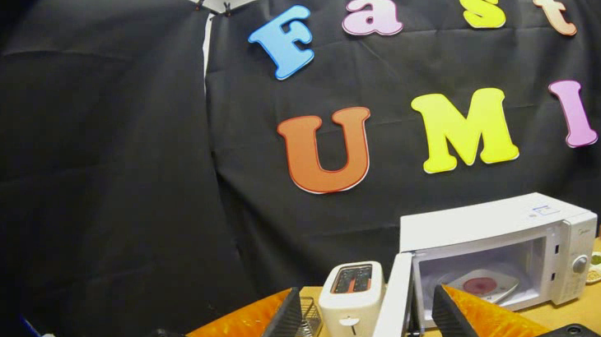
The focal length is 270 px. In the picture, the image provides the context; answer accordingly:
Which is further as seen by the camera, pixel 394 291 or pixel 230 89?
pixel 230 89

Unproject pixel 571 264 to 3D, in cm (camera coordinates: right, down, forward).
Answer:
(46.5, 19.9, 24.6)

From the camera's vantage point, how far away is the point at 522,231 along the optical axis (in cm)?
30.8

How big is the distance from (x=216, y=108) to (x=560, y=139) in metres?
1.213

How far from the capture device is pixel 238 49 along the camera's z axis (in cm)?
91.4

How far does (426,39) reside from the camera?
718 mm

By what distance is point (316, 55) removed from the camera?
0.829 metres

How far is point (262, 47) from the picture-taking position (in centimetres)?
88.7

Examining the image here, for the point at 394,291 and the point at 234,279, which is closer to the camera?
the point at 394,291

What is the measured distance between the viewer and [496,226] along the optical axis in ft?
1.190

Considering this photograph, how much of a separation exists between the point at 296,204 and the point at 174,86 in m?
0.616

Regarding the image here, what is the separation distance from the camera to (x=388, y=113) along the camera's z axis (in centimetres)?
76.1

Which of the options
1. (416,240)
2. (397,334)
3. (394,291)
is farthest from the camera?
(416,240)

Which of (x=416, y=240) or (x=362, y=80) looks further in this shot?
(x=362, y=80)

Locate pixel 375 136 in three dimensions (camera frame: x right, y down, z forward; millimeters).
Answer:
(225, -114, 768)

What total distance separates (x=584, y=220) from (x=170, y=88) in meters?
1.146

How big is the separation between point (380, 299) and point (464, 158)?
557 millimetres

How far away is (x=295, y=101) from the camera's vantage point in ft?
2.769

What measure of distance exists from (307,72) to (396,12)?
16.18 inches

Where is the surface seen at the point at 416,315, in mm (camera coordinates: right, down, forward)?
(191, 304, 370)

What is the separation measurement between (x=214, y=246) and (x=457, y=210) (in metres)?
0.728

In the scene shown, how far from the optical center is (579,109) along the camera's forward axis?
1.620 ft

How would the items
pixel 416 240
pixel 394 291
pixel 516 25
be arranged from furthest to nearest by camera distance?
pixel 516 25
pixel 416 240
pixel 394 291
